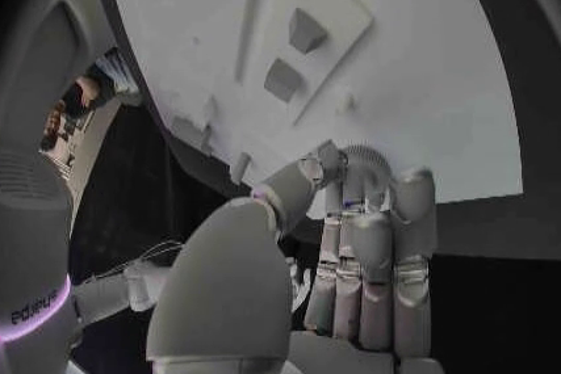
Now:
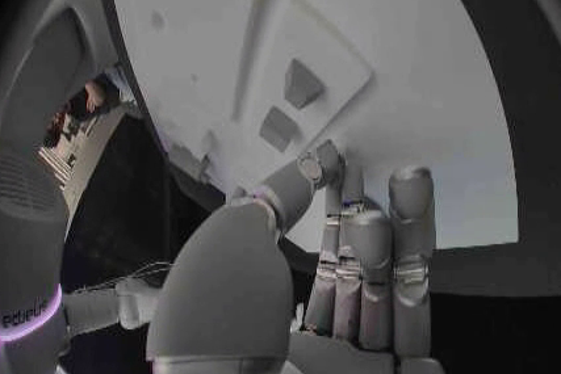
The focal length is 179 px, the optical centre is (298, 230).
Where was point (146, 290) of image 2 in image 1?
[155, 271]
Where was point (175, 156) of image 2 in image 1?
[177, 130]
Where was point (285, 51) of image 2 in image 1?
[288, 3]
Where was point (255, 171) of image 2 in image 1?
[259, 132]
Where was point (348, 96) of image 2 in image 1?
[351, 41]
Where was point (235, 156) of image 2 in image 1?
[239, 120]
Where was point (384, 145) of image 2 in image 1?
[387, 91]
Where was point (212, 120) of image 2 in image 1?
[214, 84]
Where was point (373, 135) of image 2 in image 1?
[377, 82]
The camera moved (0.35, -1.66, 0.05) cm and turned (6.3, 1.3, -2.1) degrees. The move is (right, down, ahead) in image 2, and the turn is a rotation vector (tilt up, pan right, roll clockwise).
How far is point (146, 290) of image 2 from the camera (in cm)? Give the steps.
Match in image 1: (155, 271)
Lens distortion: too large to triangulate
Depth ≈ 39.0 cm
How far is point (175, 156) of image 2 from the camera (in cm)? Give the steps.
Match in image 1: (177, 130)
Lens distortion: too large to triangulate
Depth ≈ 22.3 cm
